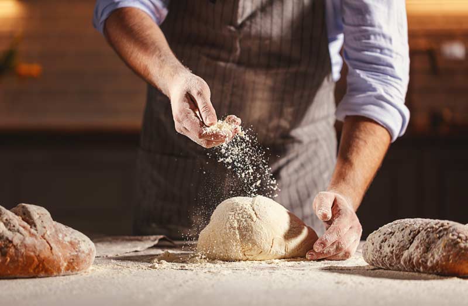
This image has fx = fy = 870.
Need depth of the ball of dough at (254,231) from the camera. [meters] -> Around 1.465 m.
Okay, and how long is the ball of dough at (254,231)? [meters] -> Roughly 0.195 m at its longest.
